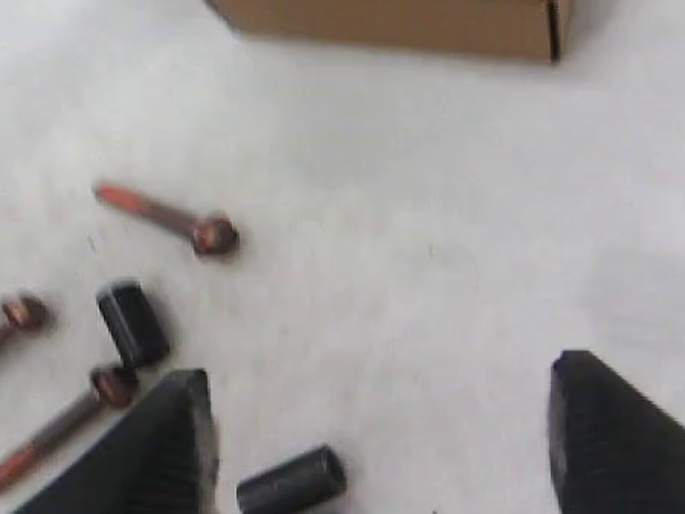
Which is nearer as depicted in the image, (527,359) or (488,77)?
(527,359)

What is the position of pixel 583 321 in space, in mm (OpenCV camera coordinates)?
(95, 25, 295)

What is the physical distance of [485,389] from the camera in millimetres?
298

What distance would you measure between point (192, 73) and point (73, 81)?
90 millimetres

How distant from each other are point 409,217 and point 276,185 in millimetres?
77

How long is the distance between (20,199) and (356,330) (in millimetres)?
237

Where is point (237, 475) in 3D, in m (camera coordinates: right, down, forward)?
(-0.043, 0.090, 0.324)

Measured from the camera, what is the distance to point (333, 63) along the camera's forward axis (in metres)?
0.40

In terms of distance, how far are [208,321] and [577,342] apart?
6.67 inches

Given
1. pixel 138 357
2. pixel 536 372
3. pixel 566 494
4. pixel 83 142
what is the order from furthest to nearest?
pixel 83 142
pixel 138 357
pixel 536 372
pixel 566 494

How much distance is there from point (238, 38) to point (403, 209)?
16.9 centimetres

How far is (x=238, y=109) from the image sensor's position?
1.363 ft

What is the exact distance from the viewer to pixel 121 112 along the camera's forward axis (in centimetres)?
45.0

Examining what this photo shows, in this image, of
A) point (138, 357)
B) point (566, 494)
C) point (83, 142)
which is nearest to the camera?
point (566, 494)

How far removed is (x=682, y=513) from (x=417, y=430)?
0.23 metres

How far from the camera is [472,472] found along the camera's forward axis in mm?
288

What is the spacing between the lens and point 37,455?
364 millimetres

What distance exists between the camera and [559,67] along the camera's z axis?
0.35m

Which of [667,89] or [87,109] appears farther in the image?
[87,109]

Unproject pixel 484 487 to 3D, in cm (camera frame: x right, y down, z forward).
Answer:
(5.2, 8.4, 28.4)

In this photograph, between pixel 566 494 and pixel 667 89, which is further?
pixel 667 89

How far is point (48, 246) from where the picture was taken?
0.42 m

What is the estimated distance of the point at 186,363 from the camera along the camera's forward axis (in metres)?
0.36
